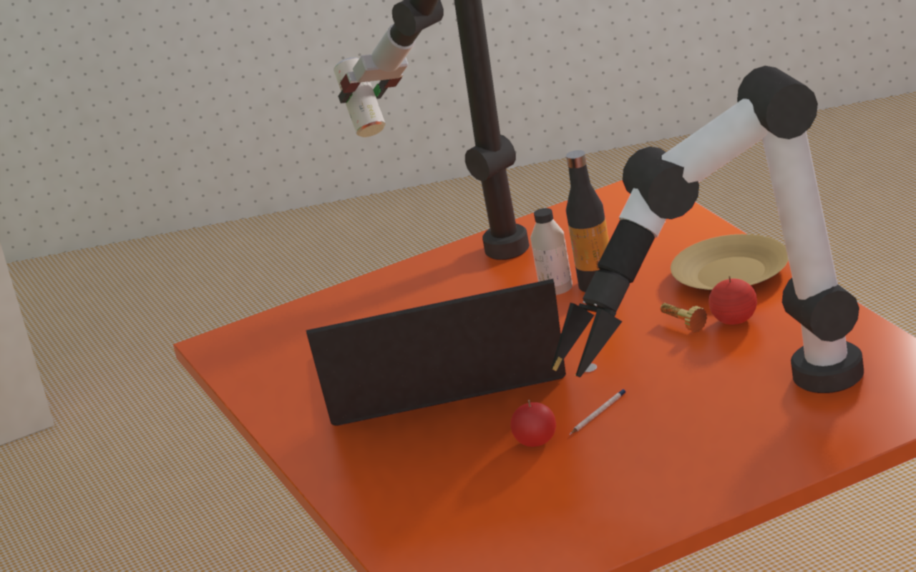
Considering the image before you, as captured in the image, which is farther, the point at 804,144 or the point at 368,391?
the point at 368,391

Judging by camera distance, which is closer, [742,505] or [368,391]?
[742,505]

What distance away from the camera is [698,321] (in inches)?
134.79

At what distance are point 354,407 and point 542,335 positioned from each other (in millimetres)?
301

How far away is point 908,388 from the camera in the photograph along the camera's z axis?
317.9 cm

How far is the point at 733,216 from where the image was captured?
221.69 inches

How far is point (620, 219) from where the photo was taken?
10.210ft

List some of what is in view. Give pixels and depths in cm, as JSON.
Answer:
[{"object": "can", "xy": [361, 103], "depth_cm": 388.4}, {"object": "bottle", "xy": [550, 251], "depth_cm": 358.5}]

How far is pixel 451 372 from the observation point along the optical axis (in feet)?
10.89

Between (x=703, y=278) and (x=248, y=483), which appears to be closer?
(x=703, y=278)

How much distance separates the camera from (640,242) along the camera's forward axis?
10.112 ft

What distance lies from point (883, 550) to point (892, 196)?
1.52 m

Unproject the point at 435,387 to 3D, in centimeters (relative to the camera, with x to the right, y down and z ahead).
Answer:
(-3.3, 15.1, 334.0)

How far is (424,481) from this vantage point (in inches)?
125.39

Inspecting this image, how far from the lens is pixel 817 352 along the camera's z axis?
320.0 centimetres

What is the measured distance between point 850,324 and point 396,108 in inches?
117.77

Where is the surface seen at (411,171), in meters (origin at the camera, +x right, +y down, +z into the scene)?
(-0.127, -0.309, 6.114)

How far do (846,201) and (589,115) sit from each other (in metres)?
0.82
